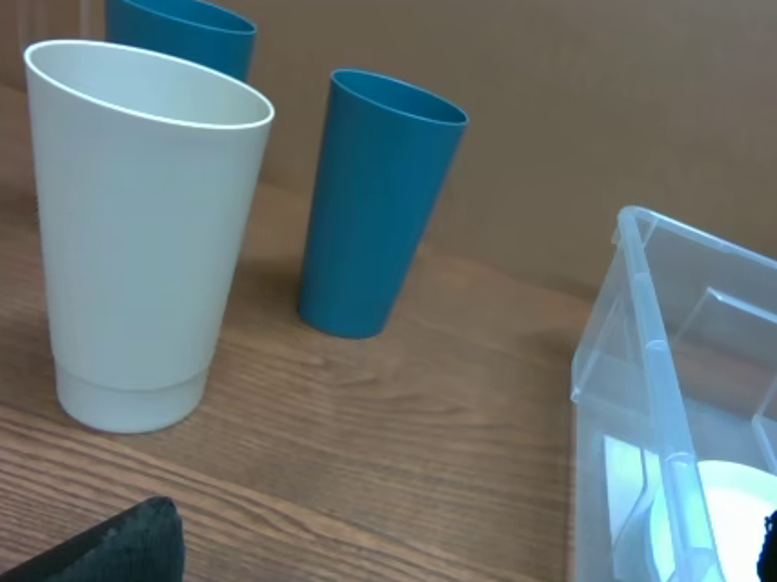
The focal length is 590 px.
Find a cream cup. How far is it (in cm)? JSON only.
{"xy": [139, 228], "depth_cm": 22.5}
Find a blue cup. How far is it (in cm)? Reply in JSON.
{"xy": [370, 199], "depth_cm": 36.1}
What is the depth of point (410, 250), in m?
0.399
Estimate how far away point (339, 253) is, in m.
0.384
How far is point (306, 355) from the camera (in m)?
0.390
